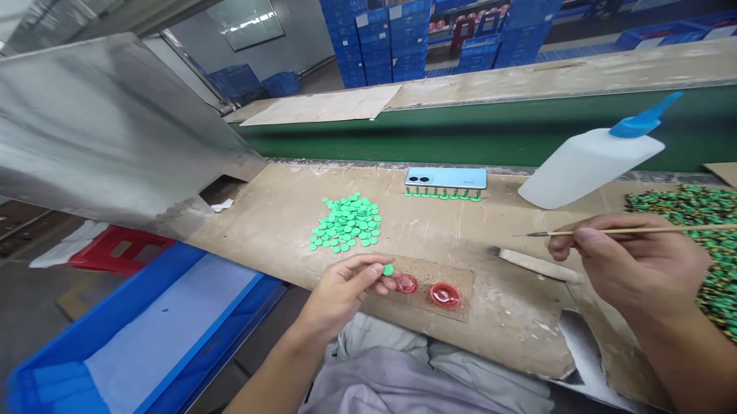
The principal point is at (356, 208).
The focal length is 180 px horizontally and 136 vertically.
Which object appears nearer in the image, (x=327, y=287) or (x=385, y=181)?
(x=327, y=287)

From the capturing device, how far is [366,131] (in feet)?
2.098

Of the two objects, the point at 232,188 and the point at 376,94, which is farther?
the point at 376,94

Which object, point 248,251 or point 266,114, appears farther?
point 266,114

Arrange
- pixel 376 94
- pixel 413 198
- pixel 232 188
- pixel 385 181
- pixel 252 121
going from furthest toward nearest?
pixel 252 121 > pixel 376 94 > pixel 232 188 > pixel 385 181 > pixel 413 198

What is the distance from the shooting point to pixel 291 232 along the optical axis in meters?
0.417

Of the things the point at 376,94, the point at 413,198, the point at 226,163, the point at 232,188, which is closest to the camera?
the point at 413,198

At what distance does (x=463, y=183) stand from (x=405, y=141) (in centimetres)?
27.2

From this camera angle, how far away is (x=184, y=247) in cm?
69.7

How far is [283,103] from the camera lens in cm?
110.3

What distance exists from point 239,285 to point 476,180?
0.822 meters

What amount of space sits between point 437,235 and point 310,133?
706 millimetres

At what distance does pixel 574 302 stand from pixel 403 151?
0.500m

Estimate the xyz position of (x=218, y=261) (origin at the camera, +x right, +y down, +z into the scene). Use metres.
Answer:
(-0.515, 0.263, 0.670)

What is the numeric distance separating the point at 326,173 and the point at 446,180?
1.052 feet

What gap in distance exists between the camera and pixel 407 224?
36.0 cm

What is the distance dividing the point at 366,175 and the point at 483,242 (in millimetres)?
324

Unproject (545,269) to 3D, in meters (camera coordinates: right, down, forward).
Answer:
(0.262, 0.112, 0.250)

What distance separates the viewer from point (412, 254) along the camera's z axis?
0.318 meters

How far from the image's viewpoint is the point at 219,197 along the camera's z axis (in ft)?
1.998

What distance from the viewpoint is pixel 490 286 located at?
26.4 centimetres

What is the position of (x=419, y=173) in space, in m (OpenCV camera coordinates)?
(0.151, -0.113, 0.435)

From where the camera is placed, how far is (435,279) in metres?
0.281
